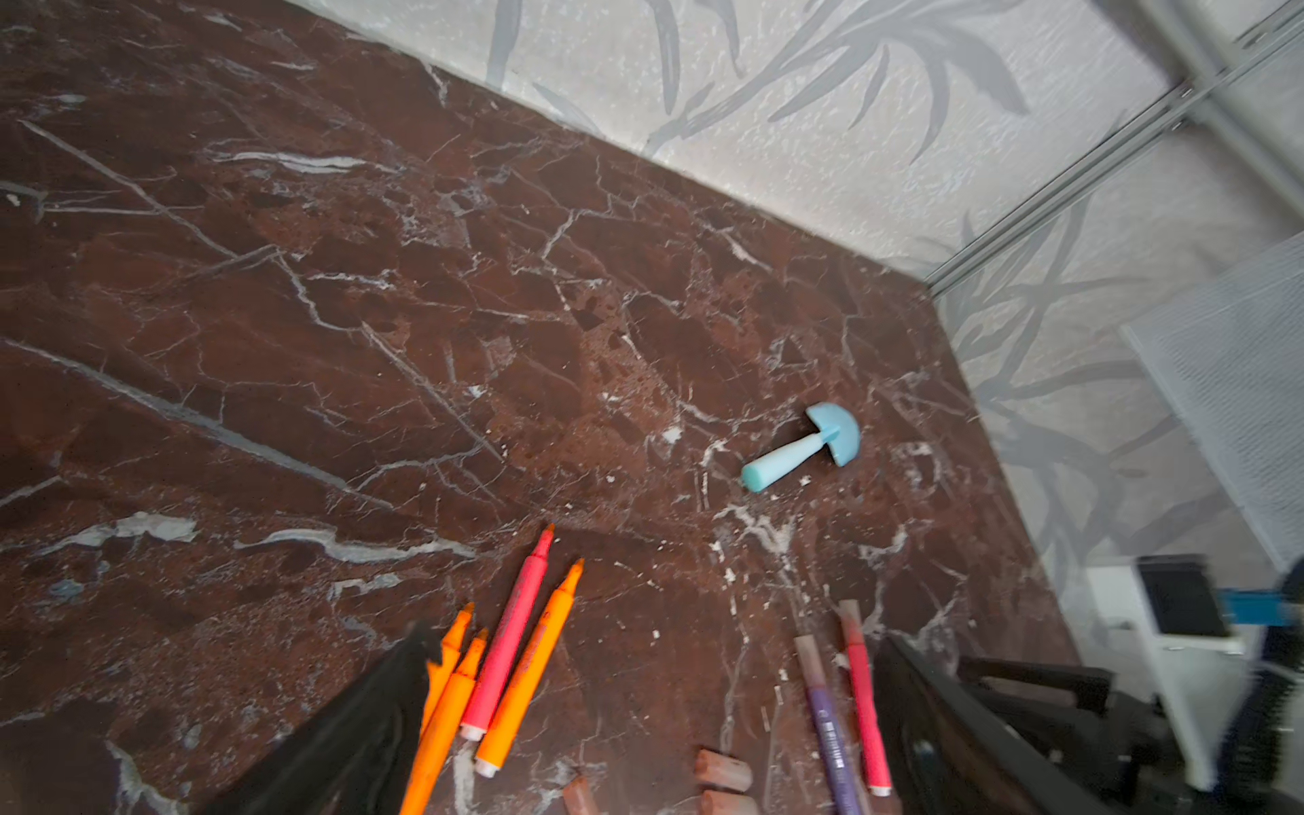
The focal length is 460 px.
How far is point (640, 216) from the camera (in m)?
0.538
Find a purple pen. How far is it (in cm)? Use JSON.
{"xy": [808, 652], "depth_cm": 38.1}
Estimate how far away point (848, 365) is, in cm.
60.4
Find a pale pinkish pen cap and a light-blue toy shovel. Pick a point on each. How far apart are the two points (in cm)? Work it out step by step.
Pale pinkish pen cap: pixel (722, 771), depth ≈ 30.6 cm
Light-blue toy shovel: pixel (839, 434), depth ≈ 50.1 cm
Gap in the image plane ≈ 25.5 cm
Depth gap = 50.1 − 30.6 = 19.5 cm
Total distance = √(gap in the image plane² + depth gap²) = √(25.5² + 19.5²) = 32.1 cm
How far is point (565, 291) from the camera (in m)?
0.437
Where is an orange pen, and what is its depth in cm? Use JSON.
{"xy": [437, 739], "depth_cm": 24.7}
